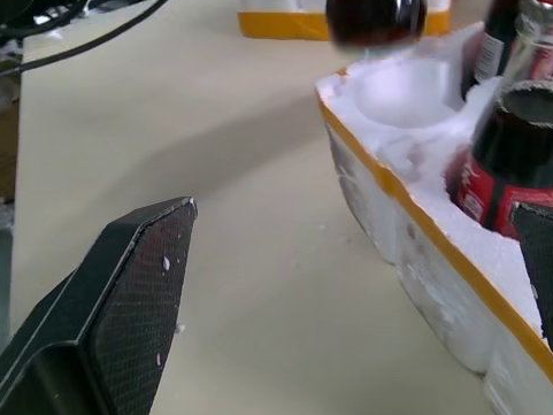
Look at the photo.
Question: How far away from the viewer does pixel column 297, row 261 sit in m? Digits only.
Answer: 0.309

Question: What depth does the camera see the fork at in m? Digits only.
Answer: Not visible

